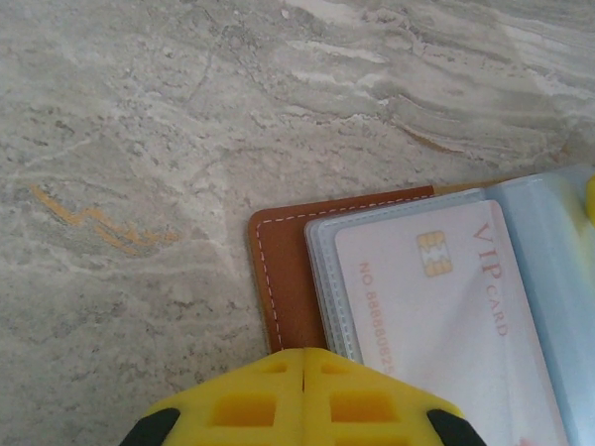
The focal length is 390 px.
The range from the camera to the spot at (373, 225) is ninety-seven millimetres.
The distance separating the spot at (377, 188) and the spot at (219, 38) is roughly sixty-one millimetres.
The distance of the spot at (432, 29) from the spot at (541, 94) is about fifty-two millimetres.
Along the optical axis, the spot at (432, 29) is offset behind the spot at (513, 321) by twenty-eight millimetres.
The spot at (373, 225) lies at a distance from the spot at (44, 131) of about eighty millimetres.
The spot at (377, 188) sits one hundred sixteen millimetres from the camera.
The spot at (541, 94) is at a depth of one hundred forty-eight millimetres.
